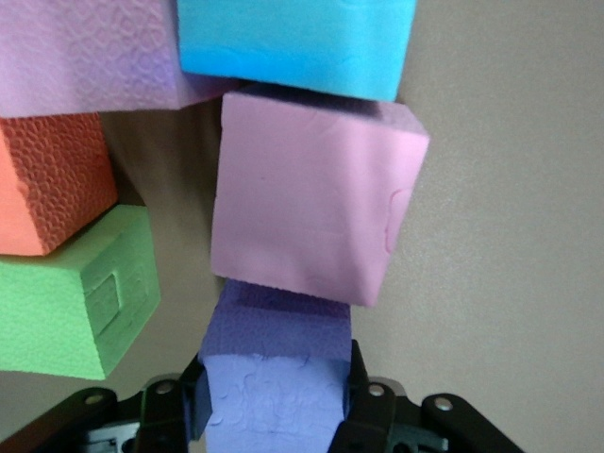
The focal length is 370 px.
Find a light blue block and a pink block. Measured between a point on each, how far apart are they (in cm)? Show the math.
Light blue block: pixel (343, 47), depth ≈ 9.2 cm
Pink block: pixel (319, 169), depth ≈ 10.8 cm
Difference in the image plane ≈ 2.9 cm
Depth difference = 10.8 - 9.2 = 1.6 cm
Total distance = √(difference in the image plane² + depth difference²) = √(2.9² + 1.6²) = 3.3 cm
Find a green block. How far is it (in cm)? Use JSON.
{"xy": [76, 304], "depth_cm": 14.6}
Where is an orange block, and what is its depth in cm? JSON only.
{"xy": [58, 184], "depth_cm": 14.2}
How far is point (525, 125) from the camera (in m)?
0.149
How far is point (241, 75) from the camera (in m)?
0.099
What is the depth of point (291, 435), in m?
0.135
